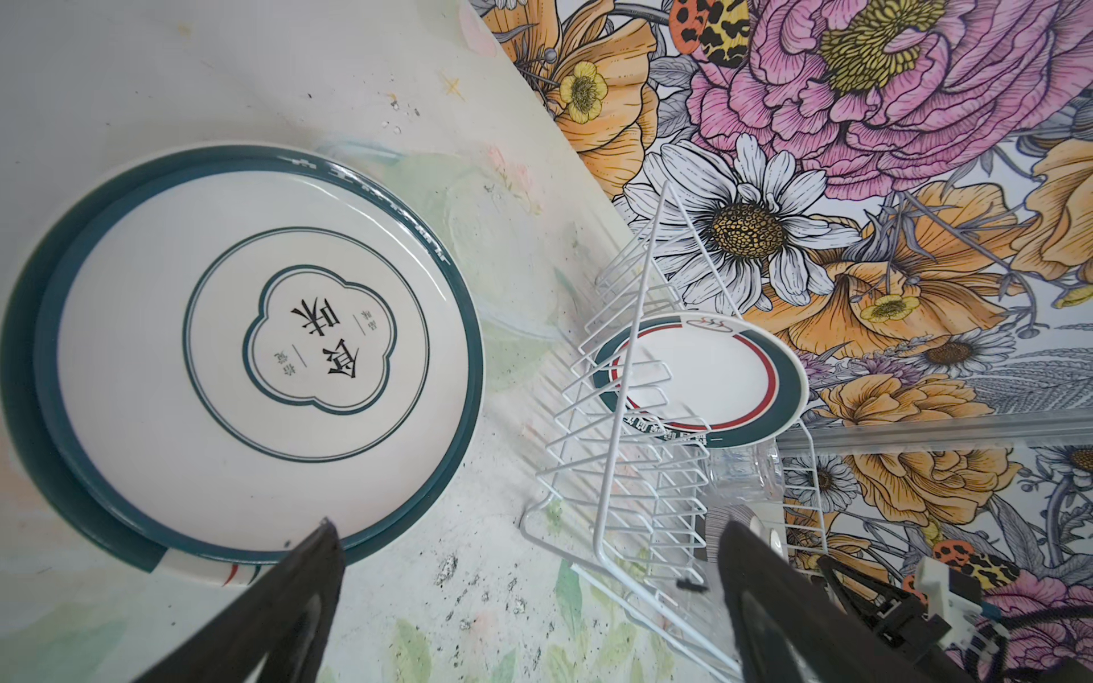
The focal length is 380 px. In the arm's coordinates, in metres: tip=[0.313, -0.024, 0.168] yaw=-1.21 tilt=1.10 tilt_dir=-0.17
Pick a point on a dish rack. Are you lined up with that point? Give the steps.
Dish rack: pixel (628, 477)
Spot straight below the gripper: (310, 529)
Error right in the image ~ 0.288 m
Error up in the image ~ 0.035 m
Image right, in the arm's axes = (cos(yaw), sin(yaw)) = (cos(-1.21), sin(-1.21)) = (0.353, -0.936)
Image up, in the arm's axes = (-sin(yaw), cos(yaw)) = (0.936, 0.353)
Move = error right * image right + error up * image up = 0.288 * (0.353, -0.936) + 0.035 * (0.936, 0.353) = (0.134, -0.257) m
Target = tip + move = (0.313, -0.024) + (0.134, -0.257) = (0.447, -0.281) m
Distance to move = sqrt(0.134**2 + (-0.257)**2) = 0.290 m
Lined up (within 0.02 m)? 0.290 >= 0.02, so no
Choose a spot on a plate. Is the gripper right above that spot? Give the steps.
Plate: pixel (248, 302)
Spot straight below the gripper: (310, 529)
Error right in the image ~ -0.054 m
Error up in the image ~ 0.094 m
Image right, in the arm's axes = (cos(yaw), sin(yaw)) = (cos(-1.21), sin(-1.21)) = (0.353, -0.936)
Image up, in the arm's axes = (-sin(yaw), cos(yaw)) = (0.936, 0.353)
Move = error right * image right + error up * image up = -0.054 * (0.353, -0.936) + 0.094 * (0.936, 0.353) = (0.069, 0.084) m
Target = tip + move = (0.313, -0.024) + (0.069, 0.084) = (0.382, 0.060) m
Distance to move = sqrt(0.069**2 + 0.084**2) = 0.109 m
Lined up (within 0.02 m)? 0.109 >= 0.02, so no
